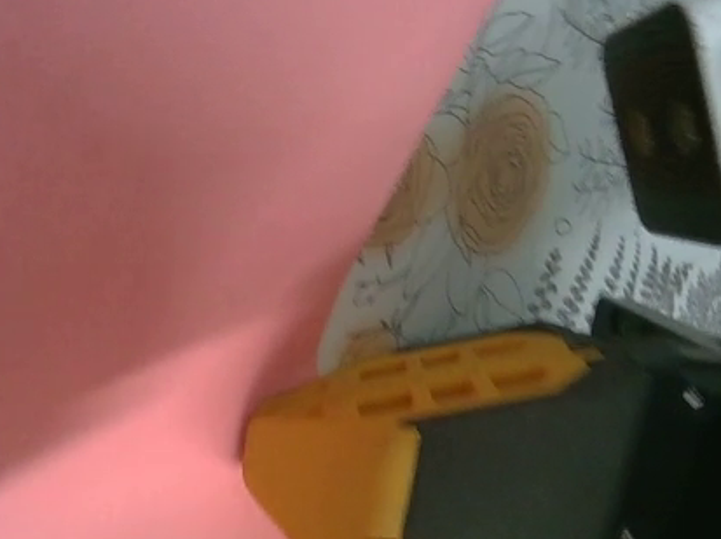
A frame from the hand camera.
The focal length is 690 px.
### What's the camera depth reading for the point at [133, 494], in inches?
4.6 inches

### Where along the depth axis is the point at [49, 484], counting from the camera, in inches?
4.1 inches

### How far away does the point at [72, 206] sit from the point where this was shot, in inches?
3.8 inches

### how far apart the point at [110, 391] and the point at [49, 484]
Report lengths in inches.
0.7 inches

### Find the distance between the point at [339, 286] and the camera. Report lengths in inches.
5.6 inches

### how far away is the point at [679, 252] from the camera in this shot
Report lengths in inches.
10.4 inches

